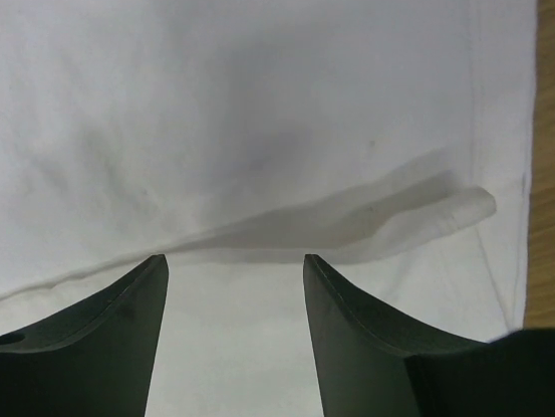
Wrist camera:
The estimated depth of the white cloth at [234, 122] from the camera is 0.159 m.
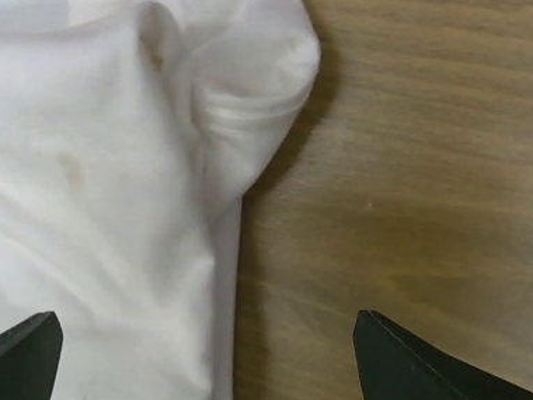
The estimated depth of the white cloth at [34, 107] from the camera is 0.180 m.
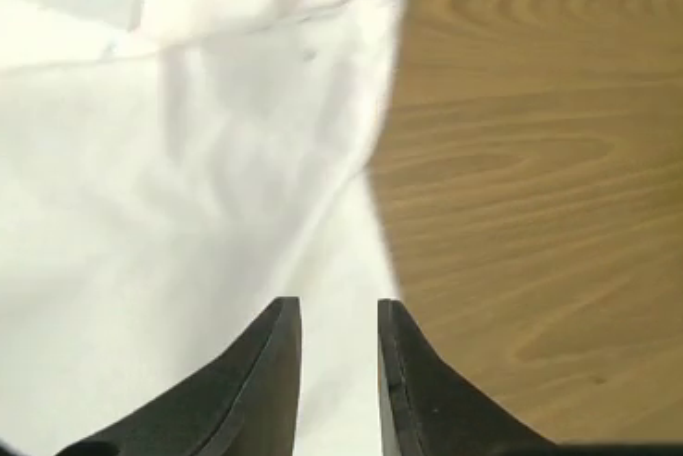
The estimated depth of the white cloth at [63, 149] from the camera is 0.249 m.
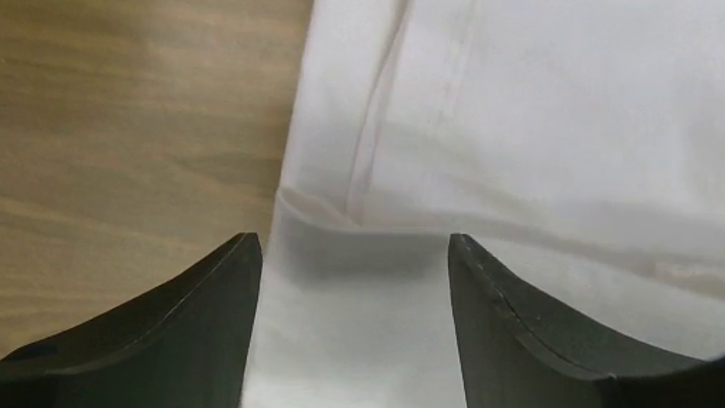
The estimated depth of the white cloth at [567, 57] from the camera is 0.175 m.
